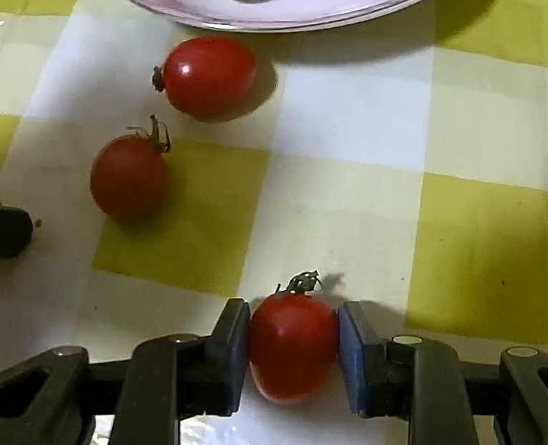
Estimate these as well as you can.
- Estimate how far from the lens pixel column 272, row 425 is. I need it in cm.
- Depth: 16.1 cm.
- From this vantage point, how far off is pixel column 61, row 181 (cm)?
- Roughly 19.8 cm.
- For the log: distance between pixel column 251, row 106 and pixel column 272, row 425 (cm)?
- 11.6 cm or so.
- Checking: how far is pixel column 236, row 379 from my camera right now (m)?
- Looks like 0.105 m.
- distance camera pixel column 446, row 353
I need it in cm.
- Roughly 9.0 cm from the viewpoint.
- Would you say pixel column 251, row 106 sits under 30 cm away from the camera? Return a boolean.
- true
